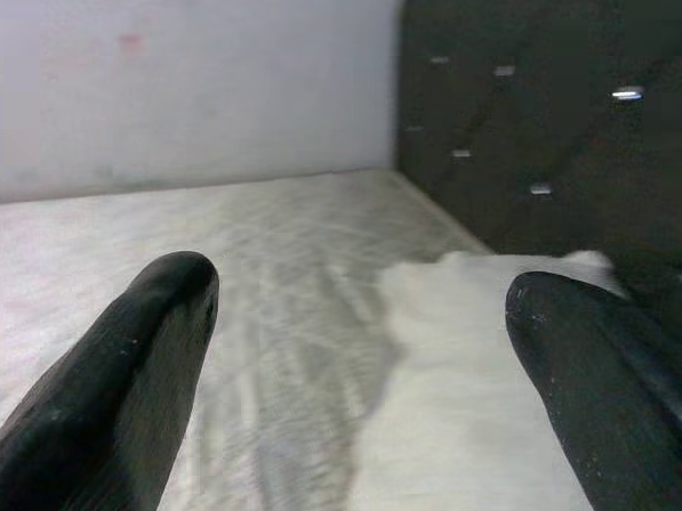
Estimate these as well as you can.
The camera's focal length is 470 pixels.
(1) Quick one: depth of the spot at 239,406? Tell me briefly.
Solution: Looks like 60.9 centimetres.
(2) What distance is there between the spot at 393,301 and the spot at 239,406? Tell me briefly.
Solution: Around 24.9 centimetres, point to point.
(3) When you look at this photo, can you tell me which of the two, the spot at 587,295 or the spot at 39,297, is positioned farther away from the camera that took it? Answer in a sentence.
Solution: I think the spot at 39,297.
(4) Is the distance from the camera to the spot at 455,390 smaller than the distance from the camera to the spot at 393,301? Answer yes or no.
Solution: yes
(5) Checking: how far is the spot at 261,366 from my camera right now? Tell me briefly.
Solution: About 67.4 centimetres.
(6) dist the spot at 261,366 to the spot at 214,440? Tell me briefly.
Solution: Looks like 13.6 centimetres.
